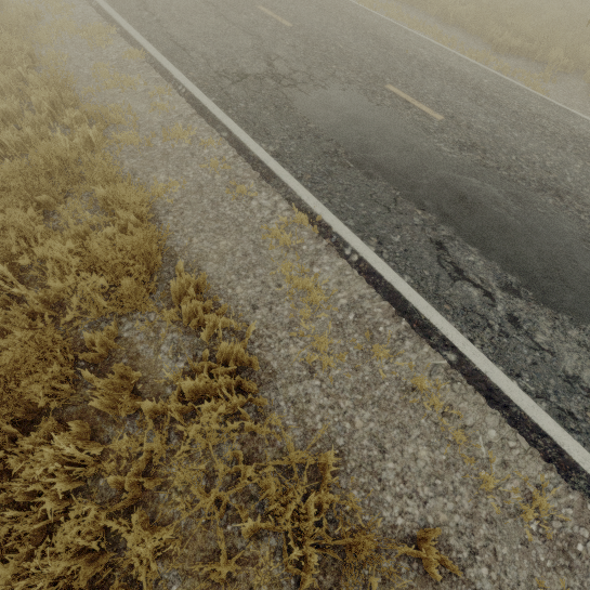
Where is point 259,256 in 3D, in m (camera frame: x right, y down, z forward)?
(-0.47, -0.51, 4.52)

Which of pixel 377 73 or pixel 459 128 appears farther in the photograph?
pixel 377 73

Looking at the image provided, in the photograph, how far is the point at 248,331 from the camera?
363cm

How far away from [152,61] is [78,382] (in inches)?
277

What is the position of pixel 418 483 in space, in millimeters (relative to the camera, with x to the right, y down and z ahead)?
(1111, 1701, 3144)

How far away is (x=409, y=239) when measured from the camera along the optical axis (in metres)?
4.76

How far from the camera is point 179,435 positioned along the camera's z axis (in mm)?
3125

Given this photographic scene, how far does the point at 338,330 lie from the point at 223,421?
1.60m

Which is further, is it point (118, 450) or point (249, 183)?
point (249, 183)

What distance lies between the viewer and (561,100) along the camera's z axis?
8757mm

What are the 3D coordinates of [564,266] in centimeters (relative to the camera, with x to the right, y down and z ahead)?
(357, -37, 471)

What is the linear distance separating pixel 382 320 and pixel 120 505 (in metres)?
3.11

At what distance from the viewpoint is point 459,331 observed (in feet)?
13.1

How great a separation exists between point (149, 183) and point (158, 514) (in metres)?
4.30

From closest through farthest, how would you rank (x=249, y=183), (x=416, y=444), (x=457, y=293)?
(x=416, y=444), (x=457, y=293), (x=249, y=183)

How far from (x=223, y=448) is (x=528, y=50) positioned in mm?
13263

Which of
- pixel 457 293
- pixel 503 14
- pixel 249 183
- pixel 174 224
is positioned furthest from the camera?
pixel 503 14

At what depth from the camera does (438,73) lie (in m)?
8.22

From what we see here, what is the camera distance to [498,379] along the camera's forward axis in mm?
3702

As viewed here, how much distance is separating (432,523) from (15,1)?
13.1 m

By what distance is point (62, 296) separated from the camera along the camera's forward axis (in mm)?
3749

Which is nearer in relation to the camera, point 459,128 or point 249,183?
point 249,183

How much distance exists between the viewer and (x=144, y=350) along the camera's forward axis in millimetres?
3567
